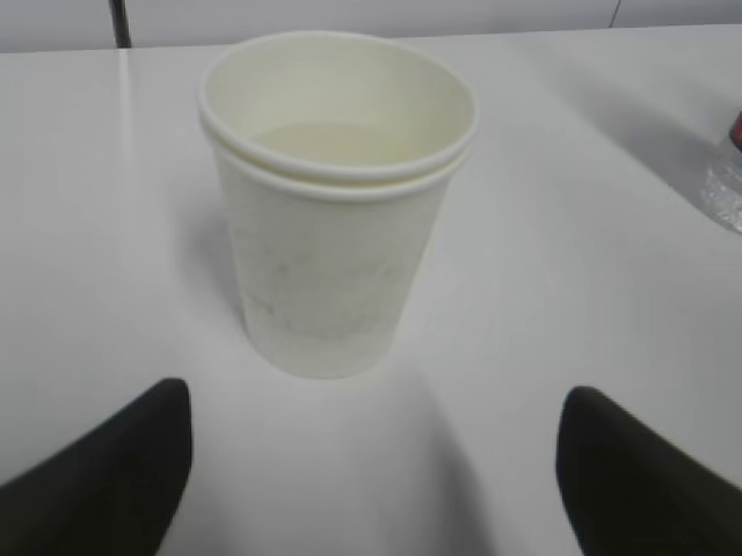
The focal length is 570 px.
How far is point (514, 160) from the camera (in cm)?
29.6
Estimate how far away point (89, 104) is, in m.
0.287
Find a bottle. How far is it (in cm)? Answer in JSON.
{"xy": [722, 190], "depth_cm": 26.8}
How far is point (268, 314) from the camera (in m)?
0.165
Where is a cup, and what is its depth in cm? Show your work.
Pixel: (341, 133)
Edges: (247, 330), (368, 36)
Size in pixels = sqrt((368 - 247)**2 + (330 - 36)**2) = 318 px
Real size ~ 9.8 cm
Distance from the camera = focal length * real size / size in pixels = 570 * 9.8 / 318 = 17.6 cm
